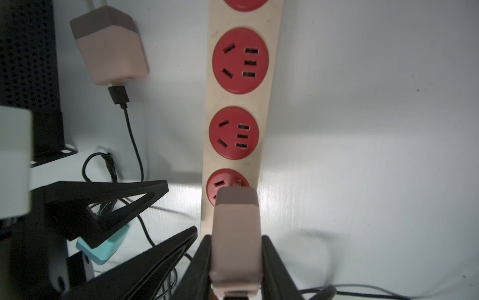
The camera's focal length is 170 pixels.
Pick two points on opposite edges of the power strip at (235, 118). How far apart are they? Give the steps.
Actual span ≈ 4.4 cm
Endpoints: (205, 117), (266, 120)
Apparent span = √((266 - 205)² + (120 - 117)²) = 61 px
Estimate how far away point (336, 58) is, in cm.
12.4
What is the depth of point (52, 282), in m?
0.084
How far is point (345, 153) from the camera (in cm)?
14.0
